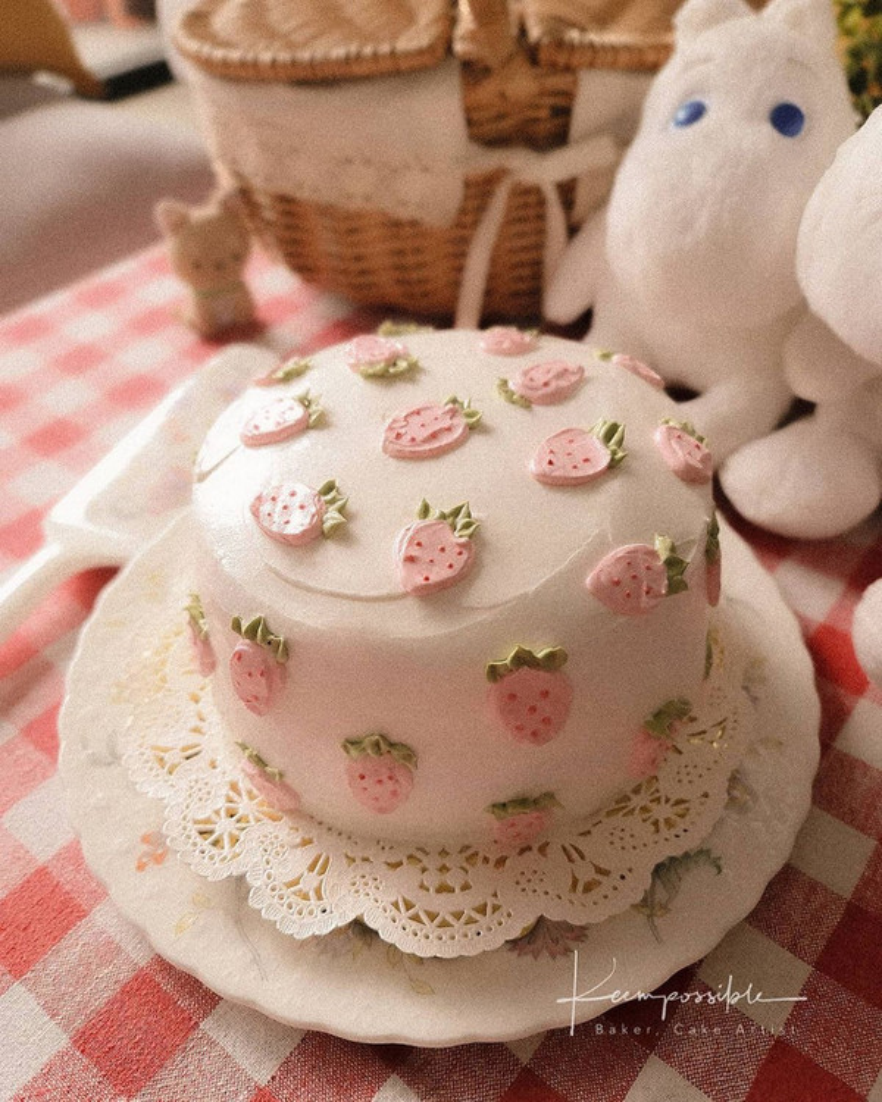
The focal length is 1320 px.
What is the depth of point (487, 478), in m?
0.363
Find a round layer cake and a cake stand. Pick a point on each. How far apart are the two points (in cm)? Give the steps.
Round layer cake: pixel (454, 582), depth ≈ 34.5 cm
Cake stand: pixel (359, 957), depth ≈ 36.5 cm
Offset across the image ≈ 10.8 cm
Depth offset = 36.5 - 34.5 = 2.0 cm
Distance = √(offset across the image² + depth offset²) = √(10.8² + 2.0²) = 11.0 cm
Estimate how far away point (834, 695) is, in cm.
44.1
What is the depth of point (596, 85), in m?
0.520
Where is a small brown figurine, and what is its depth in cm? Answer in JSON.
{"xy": [210, 260], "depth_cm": 62.6}
